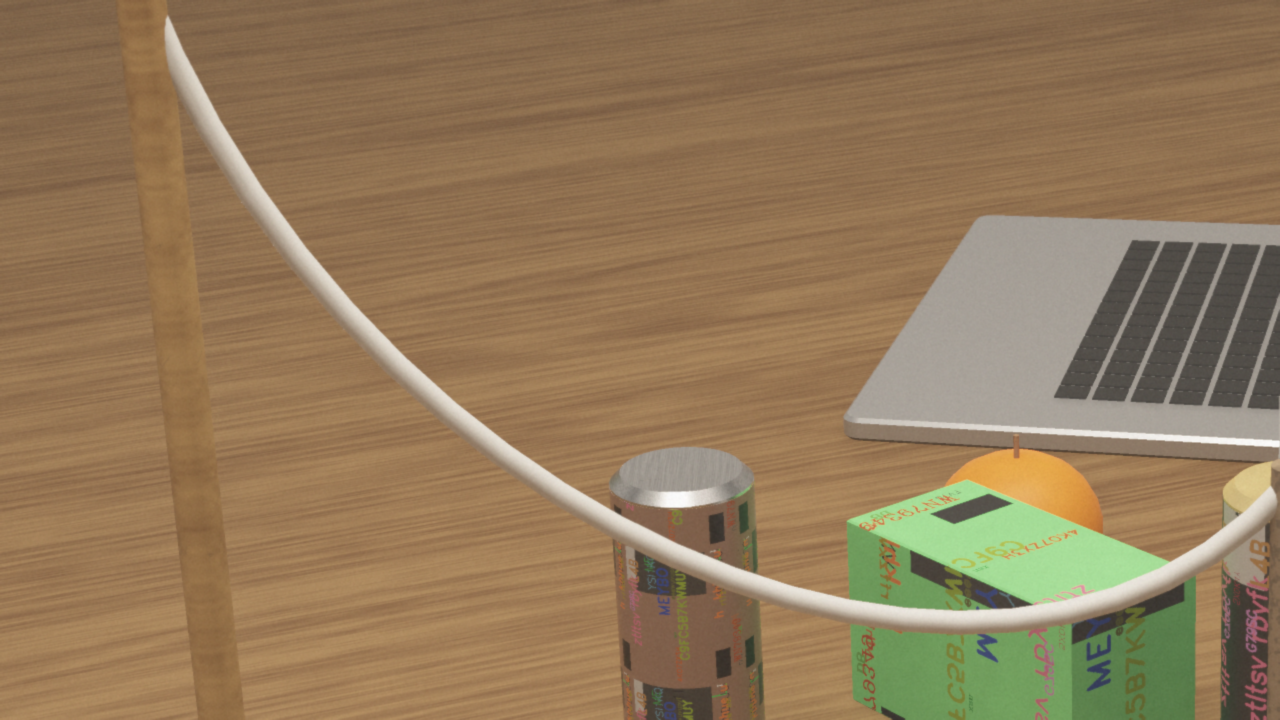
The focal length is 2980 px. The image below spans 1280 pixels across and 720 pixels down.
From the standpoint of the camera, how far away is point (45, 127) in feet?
7.094

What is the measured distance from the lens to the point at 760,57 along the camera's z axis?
224.3cm

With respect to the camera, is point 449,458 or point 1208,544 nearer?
point 1208,544

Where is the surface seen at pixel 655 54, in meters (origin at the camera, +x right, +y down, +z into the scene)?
(0.012, -0.233, 2.271)

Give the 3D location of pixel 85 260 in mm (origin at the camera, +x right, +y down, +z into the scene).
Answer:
(-343, -61, 1841)

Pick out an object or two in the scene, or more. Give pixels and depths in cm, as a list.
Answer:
- laptop (1090, 343): 155.4 cm

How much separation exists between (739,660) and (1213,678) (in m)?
0.226

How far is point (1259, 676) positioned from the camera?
1044 mm

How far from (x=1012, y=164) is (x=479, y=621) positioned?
0.745 metres

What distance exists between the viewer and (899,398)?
1.495 meters

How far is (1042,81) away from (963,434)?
72.3cm

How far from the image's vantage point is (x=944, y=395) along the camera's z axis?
1496 millimetres

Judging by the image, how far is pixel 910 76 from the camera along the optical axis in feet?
7.096

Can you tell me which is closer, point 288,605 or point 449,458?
point 288,605

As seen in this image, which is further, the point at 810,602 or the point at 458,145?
the point at 458,145

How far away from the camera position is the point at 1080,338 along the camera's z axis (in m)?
1.566

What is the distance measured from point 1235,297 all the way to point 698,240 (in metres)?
0.350

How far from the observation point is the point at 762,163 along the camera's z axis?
1.965m
